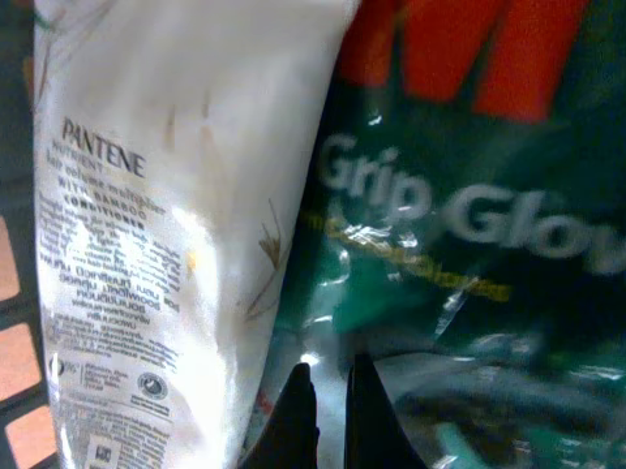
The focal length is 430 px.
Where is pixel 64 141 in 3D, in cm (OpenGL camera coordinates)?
(-4.7, 1.8, -8.1)

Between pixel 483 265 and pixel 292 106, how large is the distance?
39 millimetres

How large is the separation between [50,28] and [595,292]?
10.4 centimetres

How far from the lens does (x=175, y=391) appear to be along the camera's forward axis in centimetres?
10.4

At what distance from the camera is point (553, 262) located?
0.200 feet

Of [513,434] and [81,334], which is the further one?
[81,334]

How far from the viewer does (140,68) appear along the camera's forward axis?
0.070 metres

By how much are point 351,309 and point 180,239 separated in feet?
0.117

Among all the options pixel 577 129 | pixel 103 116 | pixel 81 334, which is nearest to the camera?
pixel 577 129

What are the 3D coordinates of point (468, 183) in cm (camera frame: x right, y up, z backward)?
(2.3, 0.8, -6.3)

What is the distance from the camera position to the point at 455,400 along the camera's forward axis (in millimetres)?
81

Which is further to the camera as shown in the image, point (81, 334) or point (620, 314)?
point (81, 334)

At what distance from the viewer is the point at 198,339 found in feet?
0.304

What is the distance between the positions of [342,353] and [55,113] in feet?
0.244

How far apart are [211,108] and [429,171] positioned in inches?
1.39

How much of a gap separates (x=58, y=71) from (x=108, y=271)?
0.041 meters

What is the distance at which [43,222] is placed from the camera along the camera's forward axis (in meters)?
0.092

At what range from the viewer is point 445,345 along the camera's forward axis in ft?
0.250

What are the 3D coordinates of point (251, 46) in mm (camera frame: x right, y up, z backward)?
(-9, 28, -62)

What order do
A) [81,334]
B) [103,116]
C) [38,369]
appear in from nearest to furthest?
[103,116]
[81,334]
[38,369]

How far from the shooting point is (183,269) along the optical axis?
0.084 meters

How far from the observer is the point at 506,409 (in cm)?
7.7
